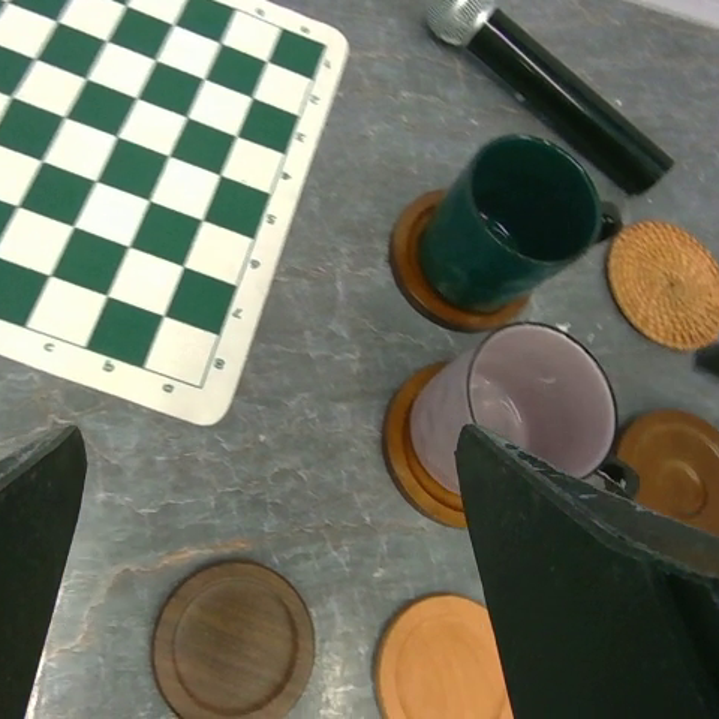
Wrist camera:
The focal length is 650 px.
- Need the left-right offset of the dark green mug wrt the fingertips. [mm] A rough figure will do. Just the number. Use signs: + is left.
= -170
- Distance of the dark brown coaster at x=234, y=622 from the gripper fingertips (mm)? A rough figure will do. Just the number.
= 243
- How far must I push the gripper forward so the fingertips line up with the dark green mug (mm)? A rough figure will do. Just the number.
= 278
- I'm aiming for the orange coaster at x=433, y=501: left or right from here?
= right
- Where along the depth axis is the orange coaster at x=433, y=501, counting from the camera (mm)? A rough figure will do. Just the number.
= 397
